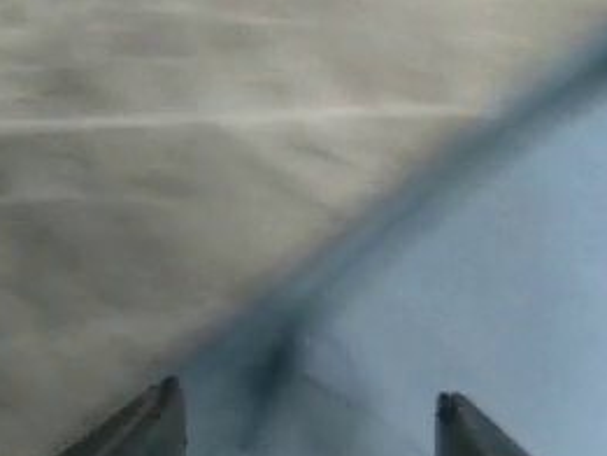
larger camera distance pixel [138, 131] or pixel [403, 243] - Pixel [403, 243]
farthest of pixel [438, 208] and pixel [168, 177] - Pixel [438, 208]
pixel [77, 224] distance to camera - 15.5 centimetres
